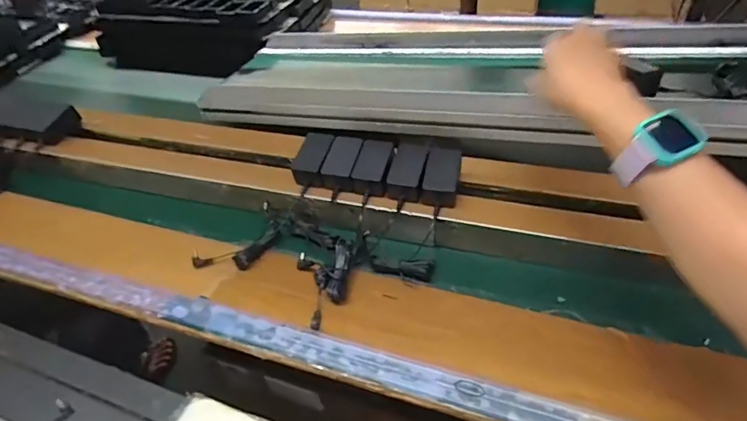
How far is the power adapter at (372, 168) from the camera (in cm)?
63.9
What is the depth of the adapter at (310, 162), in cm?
65.6
